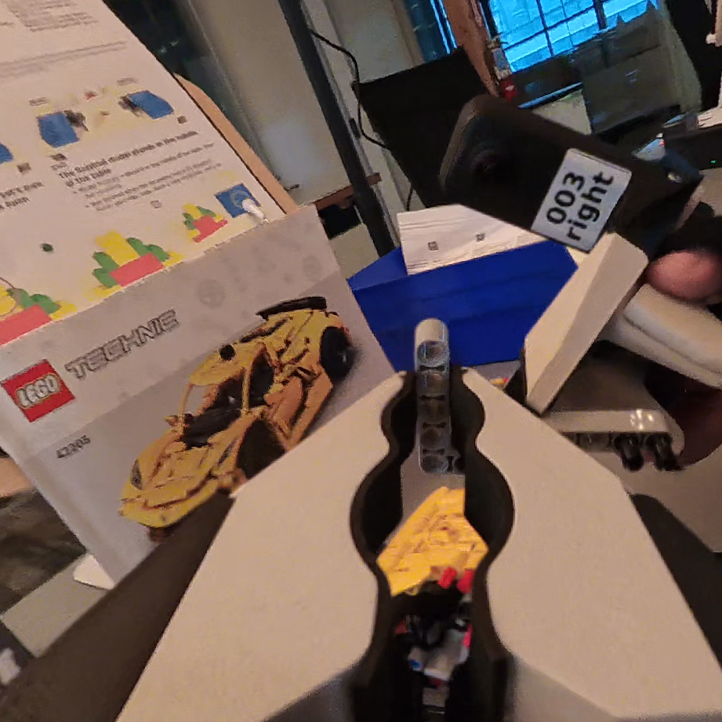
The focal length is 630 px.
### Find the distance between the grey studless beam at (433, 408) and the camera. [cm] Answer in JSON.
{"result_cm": 13.6}

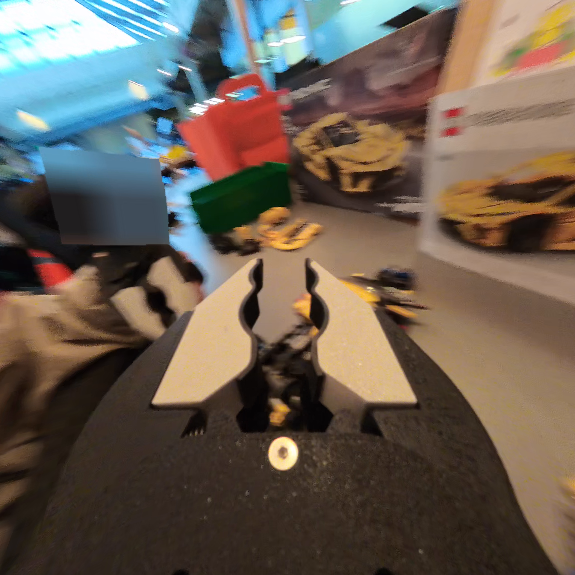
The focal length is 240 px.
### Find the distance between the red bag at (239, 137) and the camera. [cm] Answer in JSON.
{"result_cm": 75.4}

